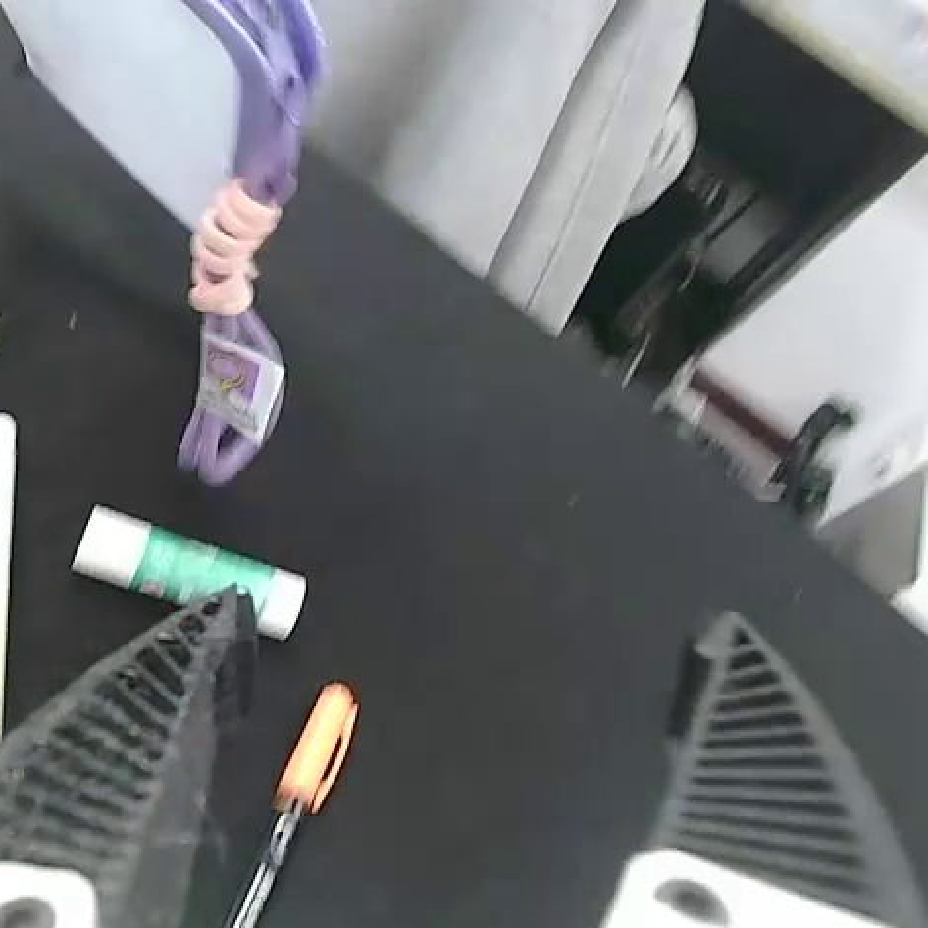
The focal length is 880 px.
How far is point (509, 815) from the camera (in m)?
0.318
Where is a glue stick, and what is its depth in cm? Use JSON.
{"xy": [191, 569], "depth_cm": 30.6}
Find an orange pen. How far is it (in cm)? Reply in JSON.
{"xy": [312, 754], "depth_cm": 29.3}
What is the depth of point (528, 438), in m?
0.433
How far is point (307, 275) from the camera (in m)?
0.438
